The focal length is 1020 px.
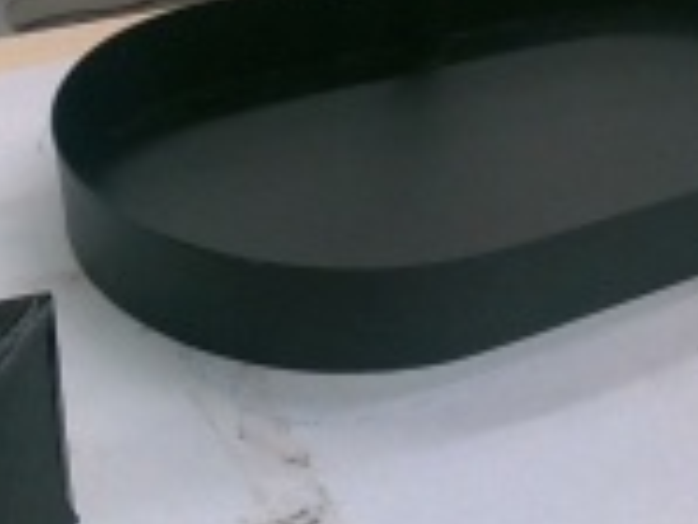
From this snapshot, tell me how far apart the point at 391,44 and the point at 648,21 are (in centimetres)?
11.1

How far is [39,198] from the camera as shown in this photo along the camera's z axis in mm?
292

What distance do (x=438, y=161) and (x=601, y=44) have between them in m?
0.115

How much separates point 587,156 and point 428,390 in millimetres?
123

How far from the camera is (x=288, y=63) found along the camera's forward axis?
1.137 ft

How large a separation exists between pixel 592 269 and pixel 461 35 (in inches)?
6.11

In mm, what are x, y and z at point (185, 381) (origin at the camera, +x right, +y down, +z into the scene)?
(-37, 28, 231)

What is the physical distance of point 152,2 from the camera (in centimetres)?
207.9

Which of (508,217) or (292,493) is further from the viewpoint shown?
(508,217)

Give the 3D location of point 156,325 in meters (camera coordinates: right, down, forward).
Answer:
(-0.046, 0.015, 0.243)

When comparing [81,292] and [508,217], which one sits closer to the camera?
[81,292]

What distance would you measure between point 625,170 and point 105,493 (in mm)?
190

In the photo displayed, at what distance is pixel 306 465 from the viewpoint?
0.211 m

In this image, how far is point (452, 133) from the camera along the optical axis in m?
0.328

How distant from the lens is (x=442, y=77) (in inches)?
14.15

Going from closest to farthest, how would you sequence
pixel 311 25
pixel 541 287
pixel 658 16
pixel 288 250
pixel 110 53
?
pixel 541 287 < pixel 288 250 < pixel 110 53 < pixel 311 25 < pixel 658 16

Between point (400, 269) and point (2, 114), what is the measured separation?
0.174 metres

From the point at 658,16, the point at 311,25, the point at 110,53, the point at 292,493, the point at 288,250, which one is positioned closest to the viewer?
the point at 292,493

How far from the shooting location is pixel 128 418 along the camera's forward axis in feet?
0.723

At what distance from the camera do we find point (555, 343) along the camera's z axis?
247 millimetres

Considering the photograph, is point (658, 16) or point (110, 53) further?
point (658, 16)

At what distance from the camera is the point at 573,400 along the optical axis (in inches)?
9.11

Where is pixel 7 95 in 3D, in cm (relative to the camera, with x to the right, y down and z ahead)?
(-11.4, -5.5, 34.3)
